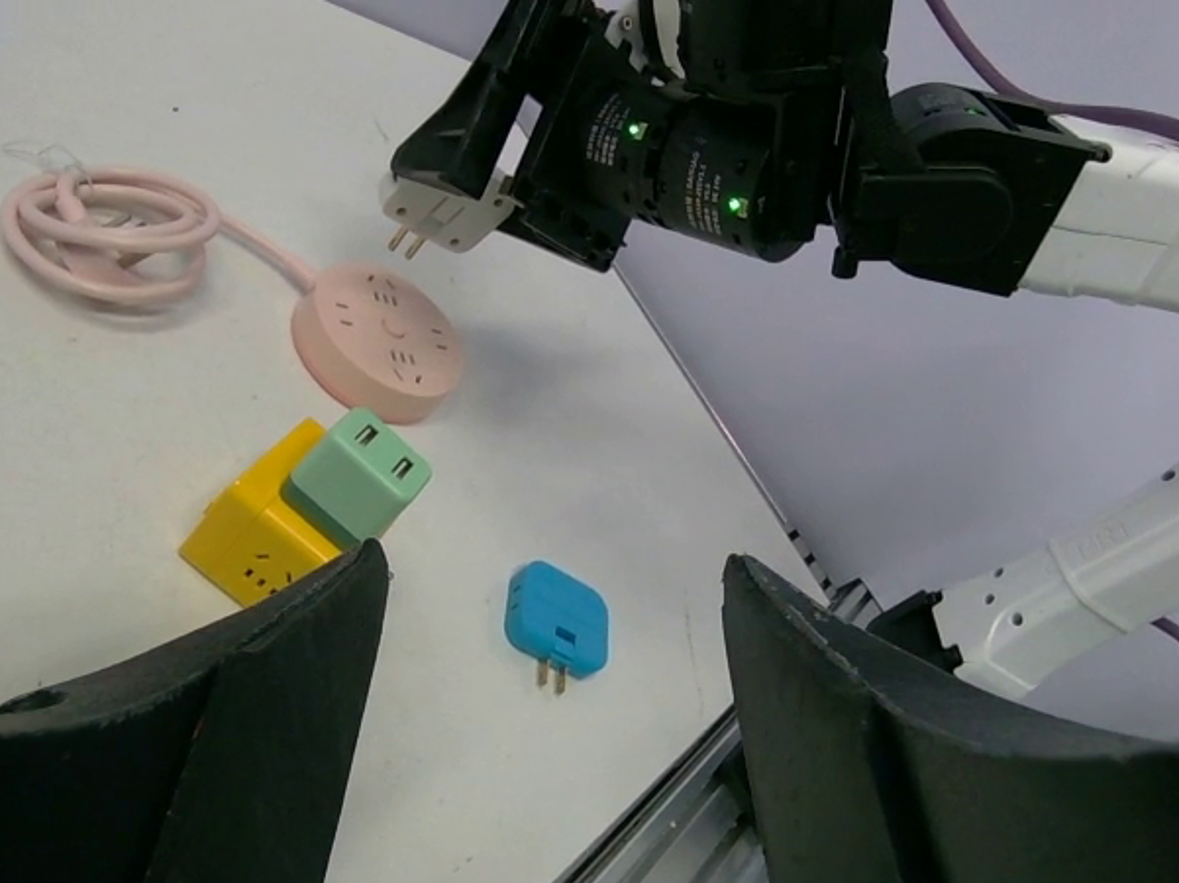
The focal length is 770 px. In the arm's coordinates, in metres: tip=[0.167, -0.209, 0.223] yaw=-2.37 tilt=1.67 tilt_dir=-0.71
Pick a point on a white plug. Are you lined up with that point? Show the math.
White plug: pixel (450, 220)
Spot straight below the gripper: (151, 862)
Error right in the picture ≈ -0.006 m, after correcting for the viewing angle (in raw pixels, the point is right of the landing spot)
Error up in the picture ≈ 0.310 m
Picture right, in the arm's axes = (cos(yaw), sin(yaw)) = (cos(-2.37), sin(-2.37)) = (-0.717, -0.697)
Picture up, in the arm's axes = (-sin(yaw), cos(yaw)) = (0.697, -0.717)
Move = error right × picture right + error up × picture up = -0.006 × (-0.717, -0.697) + 0.310 × (0.697, -0.717) = (0.220, -0.218) m
Goal = tip + move = (0.167, -0.209) + (0.220, -0.218) = (0.387, -0.427) m
Distance to move = √(0.220² + (-0.218)²) = 0.310 m
Lined up (within 0.02 m)? 0.310 ≥ 0.02, so no
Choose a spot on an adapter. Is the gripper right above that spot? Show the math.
Adapter: pixel (558, 617)
Spot straight below the gripper: (151, 862)
Error right in the picture ≈ 0.155 m
Error up in the picture ≈ 0.169 m
Picture right, in the arm's axes = (cos(yaw), sin(yaw)) = (cos(-2.37), sin(-2.37)) = (-0.717, -0.697)
Picture up, in the arm's axes = (-sin(yaw), cos(yaw)) = (0.697, -0.717)
Move = error right × picture right + error up × picture up = 0.155 × (-0.717, -0.697) + 0.169 × (0.697, -0.717) = (0.007, -0.229) m
Goal = tip + move = (0.167, -0.209) + (0.007, -0.229) = (0.174, -0.438) m
Distance to move = √(0.007² + (-0.229)²) = 0.229 m
Lined up (within 0.02 m)? 0.229 ≥ 0.02, so no
